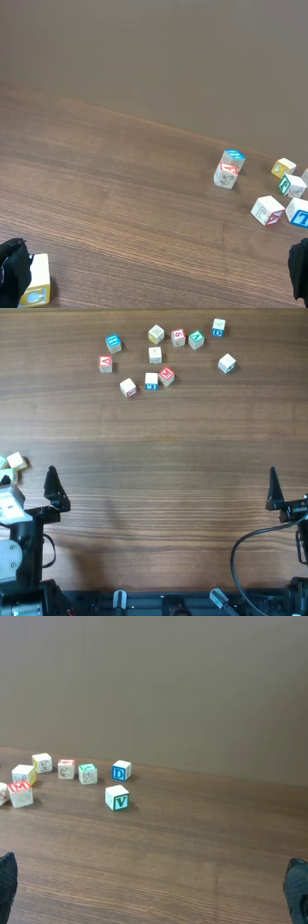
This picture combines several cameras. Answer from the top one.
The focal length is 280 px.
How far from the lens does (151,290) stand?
0.891 feet

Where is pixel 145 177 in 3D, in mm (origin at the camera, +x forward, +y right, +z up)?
(432, -13, -36)

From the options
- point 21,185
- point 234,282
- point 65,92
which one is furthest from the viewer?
point 65,92

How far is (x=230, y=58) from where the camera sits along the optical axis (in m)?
0.538

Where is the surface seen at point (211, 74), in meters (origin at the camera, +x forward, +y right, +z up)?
(0.559, 0.117, 0.160)

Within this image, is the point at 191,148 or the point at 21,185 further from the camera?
the point at 191,148

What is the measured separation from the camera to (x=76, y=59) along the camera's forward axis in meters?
0.582

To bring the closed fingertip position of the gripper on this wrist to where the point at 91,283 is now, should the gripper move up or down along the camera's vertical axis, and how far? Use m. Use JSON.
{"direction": "down", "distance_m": 0.089}

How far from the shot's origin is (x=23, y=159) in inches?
15.79

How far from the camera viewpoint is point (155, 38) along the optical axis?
1.772 feet

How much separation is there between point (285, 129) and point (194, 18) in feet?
0.988

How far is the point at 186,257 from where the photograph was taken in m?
0.316

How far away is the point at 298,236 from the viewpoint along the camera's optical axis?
0.391 m

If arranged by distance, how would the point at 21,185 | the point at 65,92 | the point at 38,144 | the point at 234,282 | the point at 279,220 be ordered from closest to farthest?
the point at 234,282
the point at 21,185
the point at 279,220
the point at 38,144
the point at 65,92

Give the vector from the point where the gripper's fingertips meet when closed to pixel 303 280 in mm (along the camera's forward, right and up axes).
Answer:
(-7, 46, -7)

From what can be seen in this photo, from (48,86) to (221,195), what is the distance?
0.440 metres

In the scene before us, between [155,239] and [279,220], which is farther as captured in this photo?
[279,220]

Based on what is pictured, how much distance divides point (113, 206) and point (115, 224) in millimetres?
31

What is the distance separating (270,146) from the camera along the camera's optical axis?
2.020 ft

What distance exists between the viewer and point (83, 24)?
0.547 meters

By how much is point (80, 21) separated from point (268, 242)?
512mm

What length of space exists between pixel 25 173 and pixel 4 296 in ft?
1.048

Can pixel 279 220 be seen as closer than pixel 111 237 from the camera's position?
No

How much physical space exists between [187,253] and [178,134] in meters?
0.317

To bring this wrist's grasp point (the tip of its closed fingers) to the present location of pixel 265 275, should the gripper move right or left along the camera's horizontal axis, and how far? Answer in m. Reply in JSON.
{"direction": "right", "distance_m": 0.128}

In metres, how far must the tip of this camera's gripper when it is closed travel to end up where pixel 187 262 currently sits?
0.235

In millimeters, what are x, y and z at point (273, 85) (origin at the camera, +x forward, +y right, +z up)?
(552, 242, 140)
